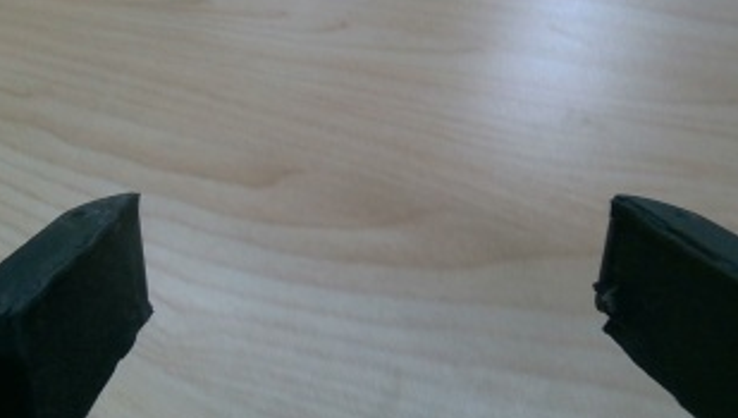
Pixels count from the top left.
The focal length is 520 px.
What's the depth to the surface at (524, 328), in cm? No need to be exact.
16 cm.

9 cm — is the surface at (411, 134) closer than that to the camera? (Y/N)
N.

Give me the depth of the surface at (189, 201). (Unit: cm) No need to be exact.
19 cm.

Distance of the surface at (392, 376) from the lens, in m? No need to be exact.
0.15 m.

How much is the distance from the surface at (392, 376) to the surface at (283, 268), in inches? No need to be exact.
2 in.

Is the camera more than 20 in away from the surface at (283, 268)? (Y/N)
N.

